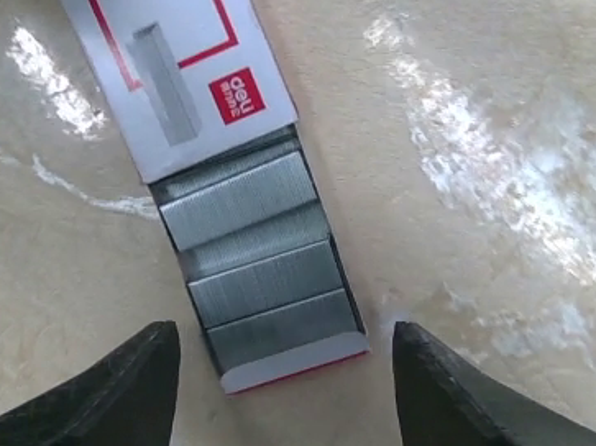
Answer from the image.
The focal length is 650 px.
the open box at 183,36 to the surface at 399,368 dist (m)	0.09
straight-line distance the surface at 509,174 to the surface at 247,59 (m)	0.07
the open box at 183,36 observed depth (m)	0.14
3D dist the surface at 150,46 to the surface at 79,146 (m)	0.03
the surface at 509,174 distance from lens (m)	0.16
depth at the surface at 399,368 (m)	0.14
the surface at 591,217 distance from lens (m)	0.16
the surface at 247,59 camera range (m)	0.14
